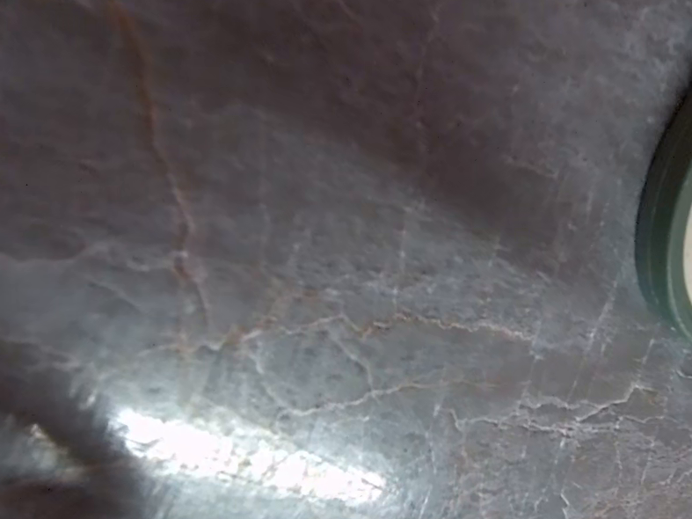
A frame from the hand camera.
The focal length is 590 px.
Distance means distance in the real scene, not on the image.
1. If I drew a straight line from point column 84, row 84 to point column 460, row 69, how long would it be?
About 5.8 cm apart.
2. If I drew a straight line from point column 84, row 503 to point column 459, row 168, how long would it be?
About 8.8 cm apart.
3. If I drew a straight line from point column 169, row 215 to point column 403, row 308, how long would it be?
About 4.5 cm apart.
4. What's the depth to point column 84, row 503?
Point column 84, row 503 sits about 10.9 cm away.
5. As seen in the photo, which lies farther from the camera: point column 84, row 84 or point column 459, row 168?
The farther one is point column 459, row 168.
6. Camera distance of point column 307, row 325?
Around 11.1 cm.
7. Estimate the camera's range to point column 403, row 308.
The depth is 11.7 cm.
